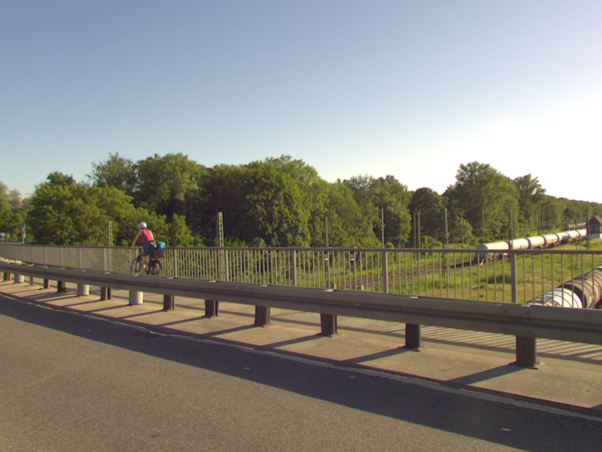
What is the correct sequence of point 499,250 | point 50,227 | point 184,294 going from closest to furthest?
point 499,250
point 184,294
point 50,227

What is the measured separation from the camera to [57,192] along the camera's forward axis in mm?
78444

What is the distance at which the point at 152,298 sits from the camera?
11.9 metres

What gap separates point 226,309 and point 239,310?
376mm

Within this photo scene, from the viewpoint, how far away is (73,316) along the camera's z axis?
10.3 metres

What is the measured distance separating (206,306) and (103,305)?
258 centimetres

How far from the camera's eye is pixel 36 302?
41.7ft

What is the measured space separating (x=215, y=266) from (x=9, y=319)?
4810 mm

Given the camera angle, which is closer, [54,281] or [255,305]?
[255,305]

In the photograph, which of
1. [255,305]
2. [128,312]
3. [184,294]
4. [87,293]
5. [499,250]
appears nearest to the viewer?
[255,305]

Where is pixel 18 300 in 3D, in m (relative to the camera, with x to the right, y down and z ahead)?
(-7.38, 1.89, 13.34)

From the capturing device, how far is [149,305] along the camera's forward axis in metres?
10.8

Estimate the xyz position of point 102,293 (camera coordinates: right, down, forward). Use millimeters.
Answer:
(-5212, 1700, 13424)

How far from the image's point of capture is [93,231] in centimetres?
7401

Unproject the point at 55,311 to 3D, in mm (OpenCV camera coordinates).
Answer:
(-5493, 1844, 11447)

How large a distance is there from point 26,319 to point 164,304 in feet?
9.50

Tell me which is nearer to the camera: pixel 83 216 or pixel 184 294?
pixel 184 294

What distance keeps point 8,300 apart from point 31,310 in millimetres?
2757

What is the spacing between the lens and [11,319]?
982cm

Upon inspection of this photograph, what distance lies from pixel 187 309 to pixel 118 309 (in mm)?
1605

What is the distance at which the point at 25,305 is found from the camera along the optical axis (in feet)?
40.7

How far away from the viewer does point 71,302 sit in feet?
39.6

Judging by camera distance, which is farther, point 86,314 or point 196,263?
point 196,263
